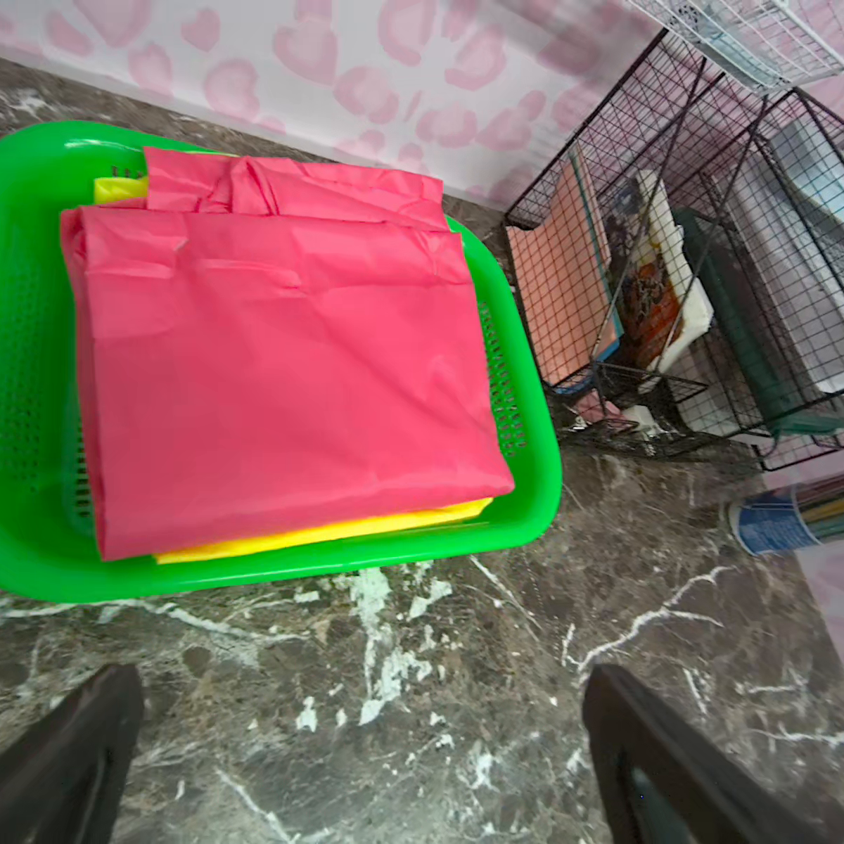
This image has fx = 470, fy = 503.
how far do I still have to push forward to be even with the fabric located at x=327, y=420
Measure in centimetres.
17.6
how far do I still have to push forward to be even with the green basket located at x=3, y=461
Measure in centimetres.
14.6
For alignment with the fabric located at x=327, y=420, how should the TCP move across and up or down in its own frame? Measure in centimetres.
left: 2.0; down: 3.3
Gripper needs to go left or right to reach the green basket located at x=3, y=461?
left
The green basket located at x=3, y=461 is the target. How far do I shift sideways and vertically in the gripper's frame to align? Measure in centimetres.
left: 18.5; down: 4.0
